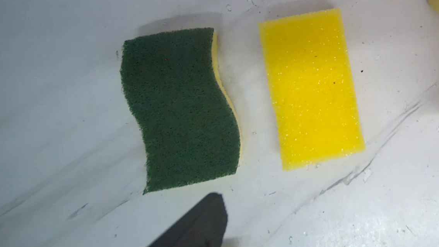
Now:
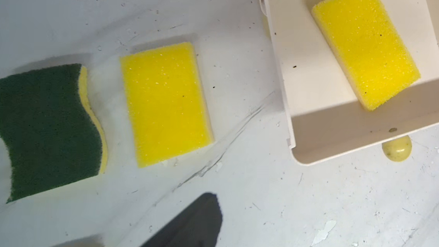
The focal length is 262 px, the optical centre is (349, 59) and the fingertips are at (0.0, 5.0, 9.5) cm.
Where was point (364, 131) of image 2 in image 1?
out of view
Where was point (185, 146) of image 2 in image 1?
[336, 148]
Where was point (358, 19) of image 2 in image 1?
out of view
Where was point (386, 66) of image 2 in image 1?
out of view
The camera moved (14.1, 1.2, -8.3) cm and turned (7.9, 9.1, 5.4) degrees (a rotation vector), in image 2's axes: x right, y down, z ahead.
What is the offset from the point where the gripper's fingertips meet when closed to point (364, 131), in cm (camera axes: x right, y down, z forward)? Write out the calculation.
In image 1: out of view, so can't triangulate
Depth ≈ 27.8 cm
Right of the camera ≈ 1.5 cm
Down from the camera ≈ 7.2 cm
From the fingertips = (right, down, depth) − fingertips = (1.5, 7.2, 27.8) − (0.0, 5.0, 9.5) = (1.5, 2.2, 18.3) cm
Would closing now pinch that exact spot? no
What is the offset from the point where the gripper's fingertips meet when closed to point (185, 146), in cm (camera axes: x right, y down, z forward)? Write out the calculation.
In image 1: (336, 148)
Lens distortion: small
Without the rotation = (336, 148) rotated by (-7.9, -9.1, -5.4) degrees = (303, 196)
Disparity in x = 303 − 185 = 118 px
Pixels from centre = 303 − 349 = -46 px
Depth = (focal length × move right − pixels from centre × move ahead) ÷ disparity = (262 × 14.1 − (-46) × (-8.3)) ÷ 118 = (3694.2 − 381.8) ÷ 118 = 3312.4 ÷ 118 = 28.1 cm
Right of the camera ≈ -17.7 cm
Down from the camera ≈ 8.8 cm
From the fingertips = (right, down, depth) − fingertips = (-17.7, 8.8, 28.1) − (0.0, 5.0, 9.5) = (-17.7, 3.8, 18.6) cm
Would closing now pinch that exact spot? no
